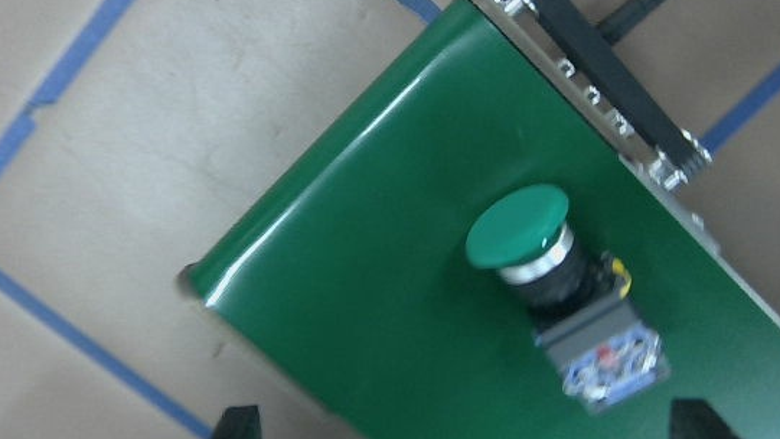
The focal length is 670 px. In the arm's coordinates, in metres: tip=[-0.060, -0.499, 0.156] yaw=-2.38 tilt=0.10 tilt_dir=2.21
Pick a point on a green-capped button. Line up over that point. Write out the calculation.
Green-capped button: at (521, 225)
Spot straight below the gripper: (445, 279)
Offset right in the image ~ 0.027 m
Offset up in the image ~ 0.024 m
Image right, in the arm's axes = (cos(yaw), sin(yaw)) = (cos(-2.38), sin(-2.38)) = (-0.724, -0.690)
Image up, in the arm's axes = (-sin(yaw), cos(yaw)) = (0.690, -0.724)
Move = offset right * image right + offset up * image up = 0.027 * (-0.724, -0.690) + 0.024 * (0.690, -0.724) = (-0.003, -0.036) m
Goal = tip + move = (-0.060, -0.499) + (-0.003, -0.036) = (-0.063, -0.535) m
Distance to move = sqrt((-0.003)**2 + (-0.036)**2) = 0.036 m
Lined up before the move (within 0.02 m)? 0.036 >= 0.02, so no
